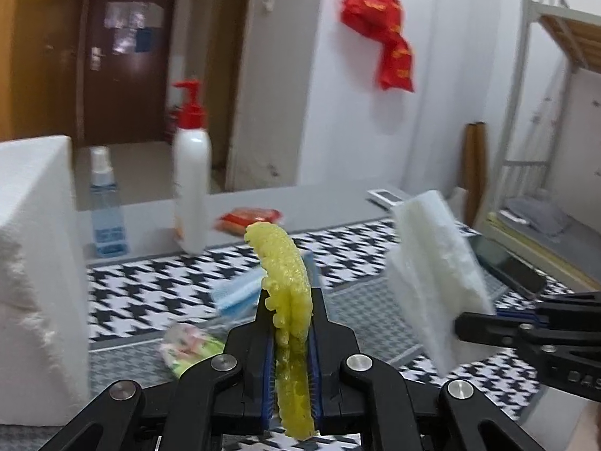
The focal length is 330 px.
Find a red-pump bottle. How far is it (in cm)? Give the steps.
Pixel: (190, 188)
Opposite edges: (173, 167), (210, 167)
Size in the image = 210 - 173 = 37 px
Physical size: about 4.1 cm
Distance from the camera = focal length * physical size / size in the image = 330 * 4.1 / 37 = 36.6 cm
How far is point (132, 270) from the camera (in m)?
0.34
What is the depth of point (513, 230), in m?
1.27
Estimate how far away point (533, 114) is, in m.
1.80
